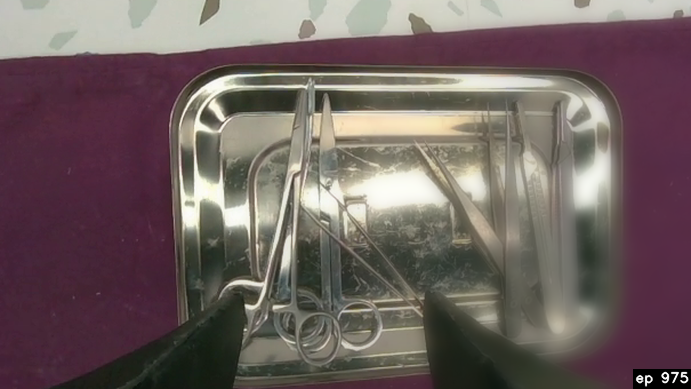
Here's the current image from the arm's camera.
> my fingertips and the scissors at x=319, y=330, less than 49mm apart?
No.
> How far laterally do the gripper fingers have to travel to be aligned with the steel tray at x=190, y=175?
Left by 78mm.
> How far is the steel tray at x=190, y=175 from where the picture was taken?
229mm.
